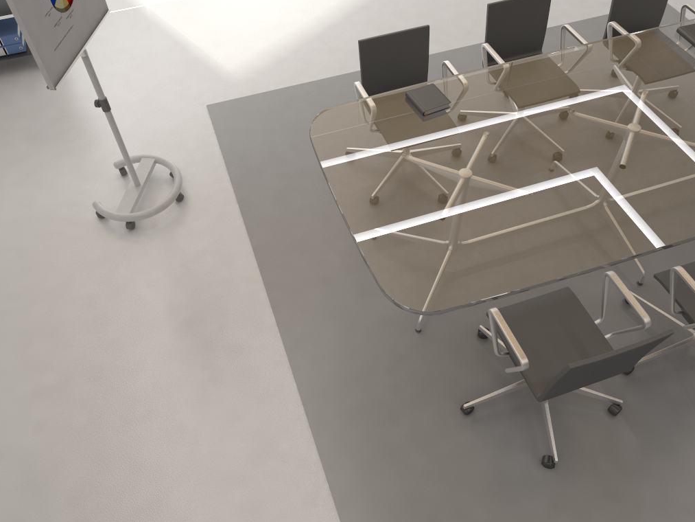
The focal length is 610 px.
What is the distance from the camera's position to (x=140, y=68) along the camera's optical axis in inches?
180

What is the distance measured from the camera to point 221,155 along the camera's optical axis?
13.0 feet

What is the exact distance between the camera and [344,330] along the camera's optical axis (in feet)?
10.2

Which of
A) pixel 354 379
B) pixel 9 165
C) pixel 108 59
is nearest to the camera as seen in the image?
pixel 354 379

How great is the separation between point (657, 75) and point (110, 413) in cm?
324

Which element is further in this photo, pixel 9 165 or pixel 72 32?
pixel 9 165

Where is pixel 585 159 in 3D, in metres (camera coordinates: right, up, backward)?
(1.10, 0.47, -2.82)

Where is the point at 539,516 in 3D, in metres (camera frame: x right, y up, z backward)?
(0.80, -1.07, -2.54)

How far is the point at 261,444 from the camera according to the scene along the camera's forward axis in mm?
2763

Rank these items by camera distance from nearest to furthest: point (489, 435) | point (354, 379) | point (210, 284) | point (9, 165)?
point (489, 435)
point (354, 379)
point (210, 284)
point (9, 165)

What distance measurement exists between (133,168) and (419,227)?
1.87m

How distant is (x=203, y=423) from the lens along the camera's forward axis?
2.83m

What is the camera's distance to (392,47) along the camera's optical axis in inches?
134

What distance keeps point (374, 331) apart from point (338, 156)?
91 centimetres

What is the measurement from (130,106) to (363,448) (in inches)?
116

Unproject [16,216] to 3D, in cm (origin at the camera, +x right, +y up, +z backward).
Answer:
(-200, 27, -367)

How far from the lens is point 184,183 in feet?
12.5

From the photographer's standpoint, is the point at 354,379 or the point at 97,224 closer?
the point at 354,379

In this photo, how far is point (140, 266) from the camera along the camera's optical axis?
341cm

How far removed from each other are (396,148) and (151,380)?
1639 millimetres

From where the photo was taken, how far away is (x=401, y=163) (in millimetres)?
2830

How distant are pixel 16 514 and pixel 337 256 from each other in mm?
1937

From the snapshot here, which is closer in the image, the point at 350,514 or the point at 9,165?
the point at 350,514
